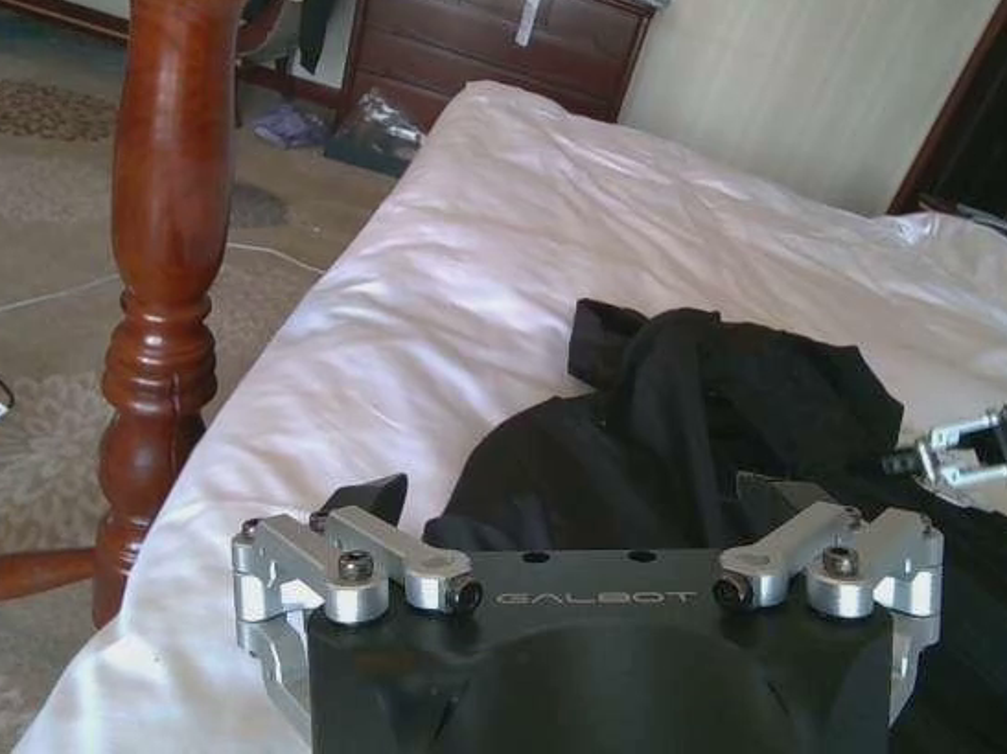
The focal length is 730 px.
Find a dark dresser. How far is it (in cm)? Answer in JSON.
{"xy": [440, 8], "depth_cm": 289.1}
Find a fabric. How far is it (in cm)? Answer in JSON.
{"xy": [529, 206], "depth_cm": 94.3}
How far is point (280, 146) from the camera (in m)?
2.734
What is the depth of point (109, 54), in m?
3.116
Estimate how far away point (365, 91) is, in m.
3.035
